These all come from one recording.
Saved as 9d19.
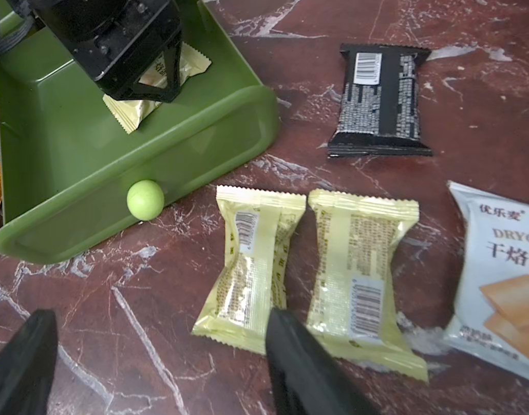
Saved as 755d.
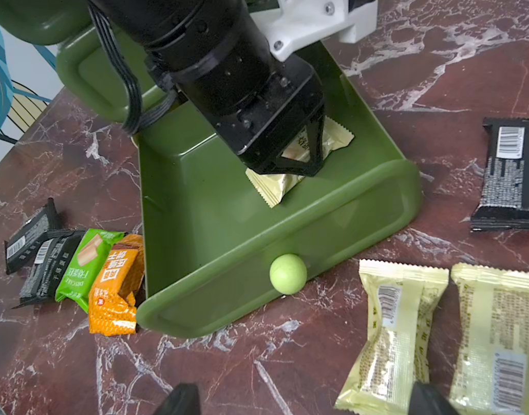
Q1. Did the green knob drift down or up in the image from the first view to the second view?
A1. Down

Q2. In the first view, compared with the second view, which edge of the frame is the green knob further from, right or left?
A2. Right

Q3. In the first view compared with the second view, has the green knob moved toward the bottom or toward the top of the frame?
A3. Toward the top

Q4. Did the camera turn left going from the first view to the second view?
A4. Yes

